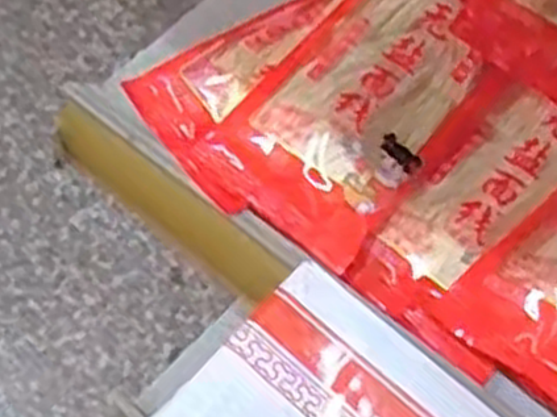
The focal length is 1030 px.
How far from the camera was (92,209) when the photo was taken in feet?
3.280

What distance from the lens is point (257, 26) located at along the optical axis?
46.4 cm

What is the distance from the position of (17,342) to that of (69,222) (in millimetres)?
122

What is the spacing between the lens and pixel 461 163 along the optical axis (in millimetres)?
416

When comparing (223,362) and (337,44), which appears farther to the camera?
(337,44)

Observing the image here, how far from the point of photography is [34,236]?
0.995 meters

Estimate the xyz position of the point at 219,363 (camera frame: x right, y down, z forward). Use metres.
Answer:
(-0.018, 0.048, 0.319)

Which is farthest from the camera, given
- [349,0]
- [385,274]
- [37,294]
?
[37,294]

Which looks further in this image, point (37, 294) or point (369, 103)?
point (37, 294)

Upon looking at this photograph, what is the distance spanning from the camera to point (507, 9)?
0.431 metres

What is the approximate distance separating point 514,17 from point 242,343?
20.0 centimetres

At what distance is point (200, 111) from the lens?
45.0cm

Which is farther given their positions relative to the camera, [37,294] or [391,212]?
[37,294]

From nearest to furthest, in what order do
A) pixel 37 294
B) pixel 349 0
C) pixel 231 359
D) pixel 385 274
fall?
pixel 231 359 → pixel 385 274 → pixel 349 0 → pixel 37 294

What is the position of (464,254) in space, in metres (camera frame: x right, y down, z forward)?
(0.073, 0.018, 0.404)

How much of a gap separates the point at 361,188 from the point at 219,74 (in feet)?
0.300

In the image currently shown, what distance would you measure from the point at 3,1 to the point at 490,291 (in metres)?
0.880

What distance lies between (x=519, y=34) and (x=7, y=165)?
70.6 cm

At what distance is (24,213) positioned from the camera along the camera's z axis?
100.6cm

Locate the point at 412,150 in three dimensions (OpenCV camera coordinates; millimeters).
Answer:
(55, -24, 417)

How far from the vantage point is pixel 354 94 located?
42.1 centimetres

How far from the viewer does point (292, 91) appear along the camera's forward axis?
0.425 m

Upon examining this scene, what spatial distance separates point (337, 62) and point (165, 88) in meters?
0.077
